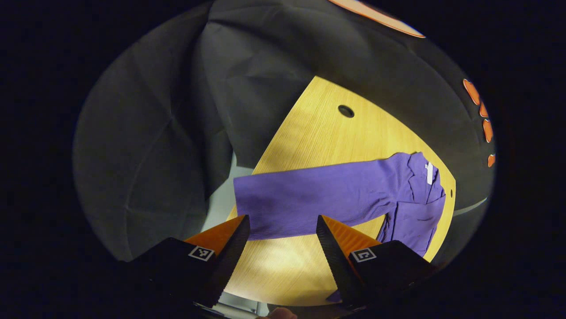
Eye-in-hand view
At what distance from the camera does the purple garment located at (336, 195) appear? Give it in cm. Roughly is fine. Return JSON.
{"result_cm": 26}
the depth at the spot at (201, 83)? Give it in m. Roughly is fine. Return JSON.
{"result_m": 0.43}
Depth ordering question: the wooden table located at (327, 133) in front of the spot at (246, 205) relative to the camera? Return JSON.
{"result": false}
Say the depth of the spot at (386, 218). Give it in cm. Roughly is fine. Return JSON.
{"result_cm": 26}
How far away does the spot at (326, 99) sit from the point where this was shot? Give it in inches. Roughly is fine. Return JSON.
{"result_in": 15}
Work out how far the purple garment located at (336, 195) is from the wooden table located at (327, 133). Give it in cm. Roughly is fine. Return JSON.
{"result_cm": 16}
